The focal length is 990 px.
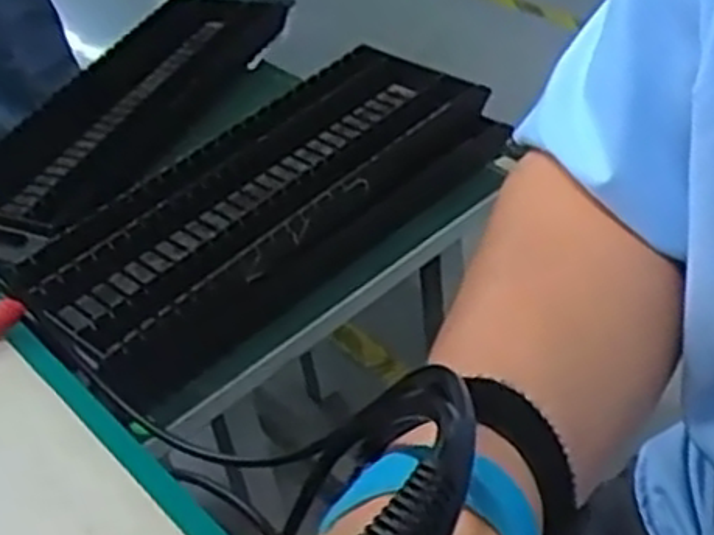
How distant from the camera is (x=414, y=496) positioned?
0.175 metres

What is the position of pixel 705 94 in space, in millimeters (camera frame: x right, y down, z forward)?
(100, -50, 284)

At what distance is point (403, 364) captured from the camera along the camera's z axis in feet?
4.313

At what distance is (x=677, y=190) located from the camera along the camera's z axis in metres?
0.337

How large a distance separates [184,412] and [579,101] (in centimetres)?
42.4

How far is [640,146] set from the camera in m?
0.327

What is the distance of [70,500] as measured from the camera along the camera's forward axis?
0.292 meters

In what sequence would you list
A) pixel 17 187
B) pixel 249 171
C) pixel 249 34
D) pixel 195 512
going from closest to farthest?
pixel 195 512, pixel 249 171, pixel 17 187, pixel 249 34

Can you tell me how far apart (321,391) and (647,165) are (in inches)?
37.70

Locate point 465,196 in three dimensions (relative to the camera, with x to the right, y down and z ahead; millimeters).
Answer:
(91, -59, 825)

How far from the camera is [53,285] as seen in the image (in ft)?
2.302

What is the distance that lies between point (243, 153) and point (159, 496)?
536 millimetres

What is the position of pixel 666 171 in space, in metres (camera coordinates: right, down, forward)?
(0.104, -0.032, 0.333)

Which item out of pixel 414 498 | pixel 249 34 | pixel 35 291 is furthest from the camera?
pixel 249 34

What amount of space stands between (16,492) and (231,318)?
15.70 inches

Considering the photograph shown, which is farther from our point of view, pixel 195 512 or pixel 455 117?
pixel 455 117

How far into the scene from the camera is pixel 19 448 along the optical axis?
1.017 feet

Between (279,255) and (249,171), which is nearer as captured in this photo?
(279,255)

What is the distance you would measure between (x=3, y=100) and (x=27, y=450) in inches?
37.47

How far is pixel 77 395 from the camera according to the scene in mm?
331

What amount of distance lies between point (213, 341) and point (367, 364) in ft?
2.016

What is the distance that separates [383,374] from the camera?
1308 millimetres

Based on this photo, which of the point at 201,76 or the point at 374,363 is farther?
the point at 374,363
